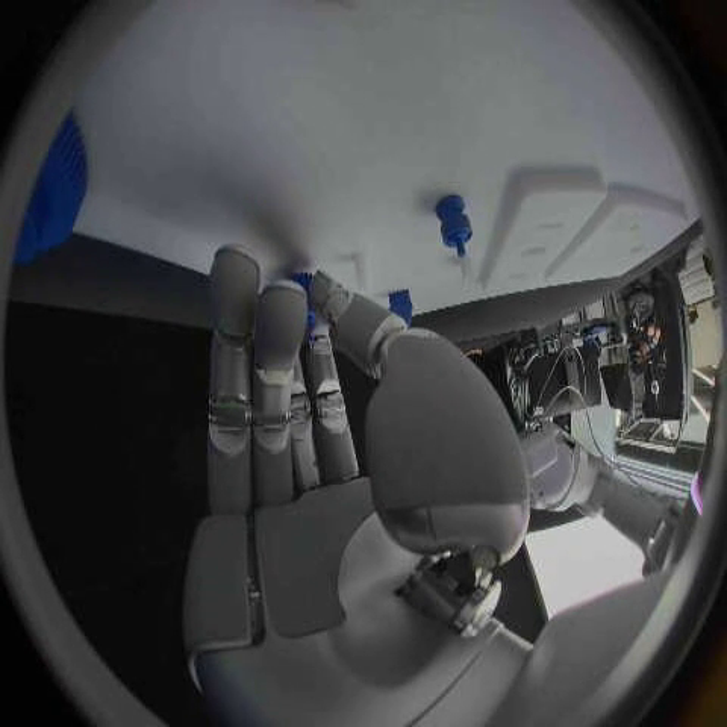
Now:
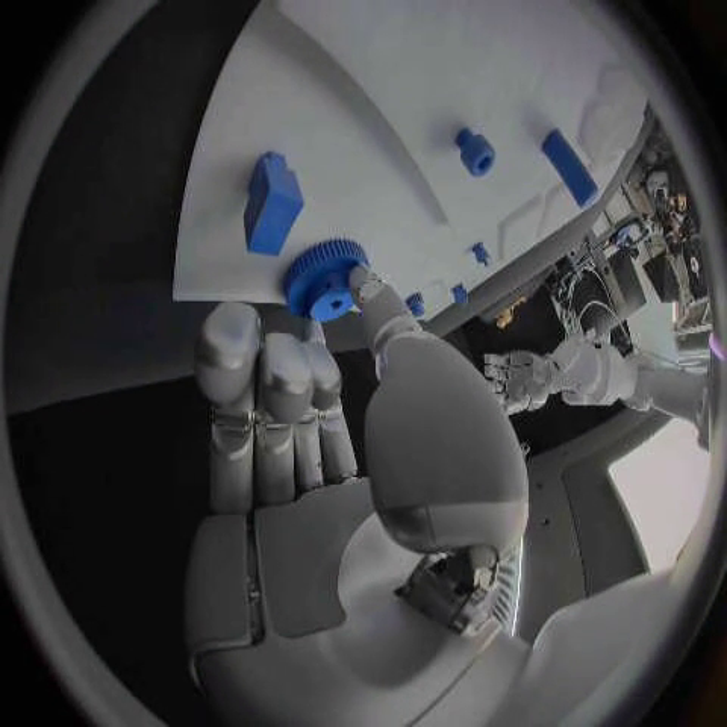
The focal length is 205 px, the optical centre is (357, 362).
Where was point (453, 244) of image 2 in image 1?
[383, 148]
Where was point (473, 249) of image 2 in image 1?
[439, 207]
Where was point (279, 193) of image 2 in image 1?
moved
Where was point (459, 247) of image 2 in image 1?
[404, 177]
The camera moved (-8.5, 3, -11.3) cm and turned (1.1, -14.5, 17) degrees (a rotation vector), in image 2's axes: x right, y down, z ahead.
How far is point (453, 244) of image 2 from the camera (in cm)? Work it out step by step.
In image 1: (383, 148)
Lens distortion: too large to triangulate
Depth ≈ 16.7 cm
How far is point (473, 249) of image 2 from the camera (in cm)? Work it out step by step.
In image 1: (439, 207)
Lens distortion: too large to triangulate
Depth ≈ 18.4 cm
